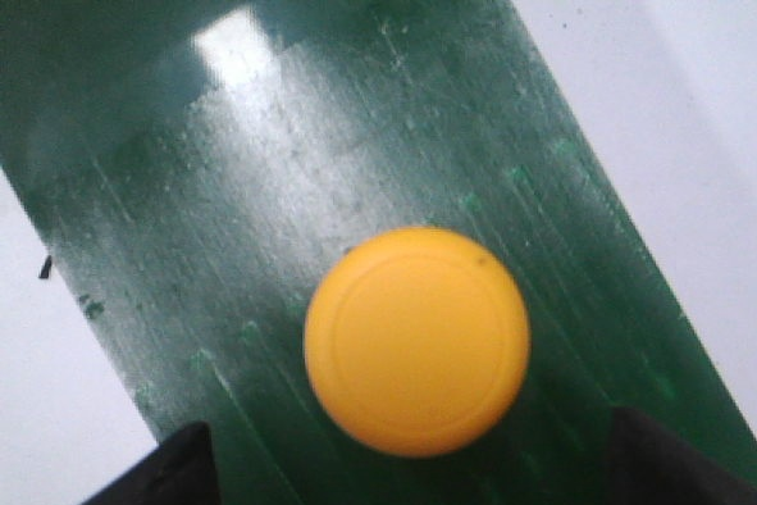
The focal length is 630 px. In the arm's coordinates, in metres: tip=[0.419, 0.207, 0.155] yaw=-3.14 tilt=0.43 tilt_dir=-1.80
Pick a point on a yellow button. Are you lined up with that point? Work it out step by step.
Yellow button: pixel (416, 327)
Spot straight below the gripper: (421, 466)
Gap right in the picture ≈ -0.002 m
Gap up in the picture ≈ 0.025 m
Picture right, in the arm's axes = (cos(yaw), sin(yaw)) = (cos(-3.14), sin(-3.14)) = (-1.000, -0.002)
Picture up, in the arm's axes = (-sin(yaw), cos(yaw)) = (0.002, -1.000)
Move = gap right × picture right + gap up × picture up = -0.002 × (-1.000, -0.002) + 0.025 × (0.002, -1.000) = (0.002, -0.025) m
Target = tip + move = (0.419, 0.207) + (0.002, -0.025) = (0.421, 0.182) m
Distance to move = √(0.002² + (-0.025)²) = 0.025 m
Lined up (within 0.02 m)? 0.025 ≥ 0.02, so no
